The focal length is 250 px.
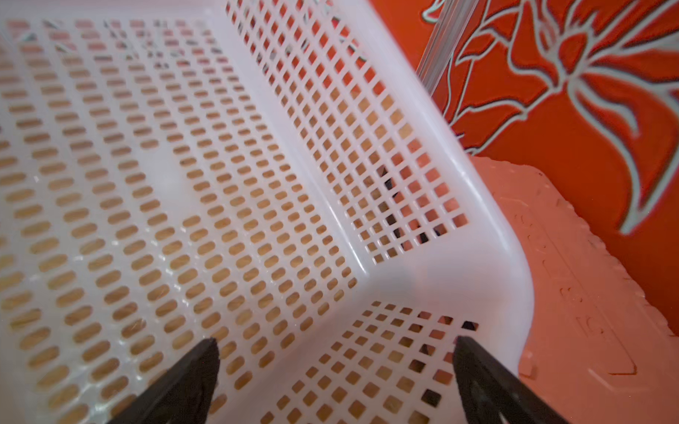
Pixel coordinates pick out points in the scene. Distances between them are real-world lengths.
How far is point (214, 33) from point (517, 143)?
359 mm

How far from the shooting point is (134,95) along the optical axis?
18.9 cm

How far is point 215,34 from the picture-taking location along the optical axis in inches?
9.38

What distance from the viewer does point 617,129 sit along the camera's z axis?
22.7cm

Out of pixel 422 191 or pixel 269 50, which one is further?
pixel 269 50

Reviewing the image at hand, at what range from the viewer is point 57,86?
169 millimetres

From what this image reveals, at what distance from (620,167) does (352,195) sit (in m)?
0.25

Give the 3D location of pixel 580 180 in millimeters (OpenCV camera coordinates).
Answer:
(244, -30, 253)

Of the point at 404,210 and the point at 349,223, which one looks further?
the point at 349,223

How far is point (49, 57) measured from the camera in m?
0.17

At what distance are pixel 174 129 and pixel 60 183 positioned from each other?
75mm

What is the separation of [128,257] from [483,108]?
421 millimetres

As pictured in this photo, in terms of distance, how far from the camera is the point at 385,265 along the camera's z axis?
0.660ft

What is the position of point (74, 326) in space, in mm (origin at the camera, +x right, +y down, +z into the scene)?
(-151, 61, 140)

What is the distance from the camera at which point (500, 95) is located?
1.071ft

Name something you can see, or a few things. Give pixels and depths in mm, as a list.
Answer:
- pale perforated plastic basket [489, 232]: 147 mm

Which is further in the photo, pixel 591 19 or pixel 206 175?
pixel 591 19

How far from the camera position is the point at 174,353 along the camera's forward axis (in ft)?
0.50
